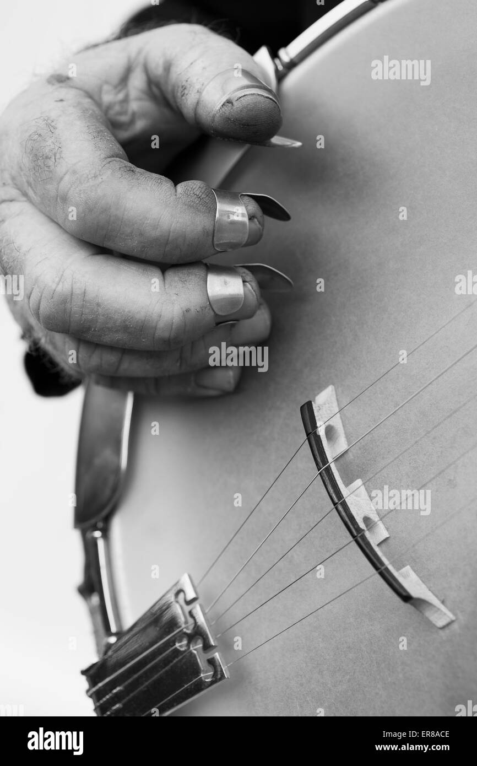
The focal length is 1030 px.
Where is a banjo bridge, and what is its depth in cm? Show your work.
Location: (361, 506)
Edges: (305, 404), (437, 625)
Apparent size = sqrt((437 - 305)^2 + (625 - 404)^2) = 257 px
Actual size ≈ 7.5 cm
Depth = focal length * actual size / apparent size = 1030 * 7.5 / 257 = 30.1 cm
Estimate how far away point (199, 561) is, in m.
0.362
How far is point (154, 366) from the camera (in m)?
0.362
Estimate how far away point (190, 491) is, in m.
0.371
